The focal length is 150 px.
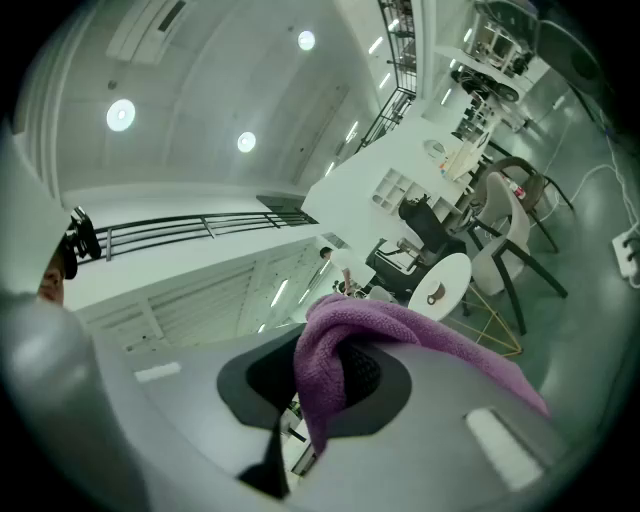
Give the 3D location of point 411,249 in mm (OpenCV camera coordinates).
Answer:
(2211, -6, 3284)

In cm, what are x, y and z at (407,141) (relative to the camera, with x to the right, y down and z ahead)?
(229.5, -280.0, 309.7)

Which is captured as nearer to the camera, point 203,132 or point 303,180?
point 203,132

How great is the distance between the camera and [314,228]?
13.814 feet

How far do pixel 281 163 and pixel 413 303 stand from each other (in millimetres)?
5929

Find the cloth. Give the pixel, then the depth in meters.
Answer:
[321, 352], 0.076 meters

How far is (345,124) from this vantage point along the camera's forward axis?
521.5 cm

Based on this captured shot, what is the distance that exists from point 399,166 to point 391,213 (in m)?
1.243

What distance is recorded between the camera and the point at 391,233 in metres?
3.732

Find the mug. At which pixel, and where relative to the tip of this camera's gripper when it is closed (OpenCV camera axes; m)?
(436, 295), offset (0.600, 0.177, 0.528)

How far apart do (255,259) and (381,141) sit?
423.8 cm

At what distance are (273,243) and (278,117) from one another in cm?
432.3

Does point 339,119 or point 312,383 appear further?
point 339,119

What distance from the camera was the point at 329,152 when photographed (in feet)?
19.011

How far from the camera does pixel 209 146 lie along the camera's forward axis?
2.970 m

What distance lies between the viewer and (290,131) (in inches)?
178.29

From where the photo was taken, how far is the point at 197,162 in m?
2.968

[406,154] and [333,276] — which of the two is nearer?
[406,154]

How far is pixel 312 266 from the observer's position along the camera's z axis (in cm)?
538.2
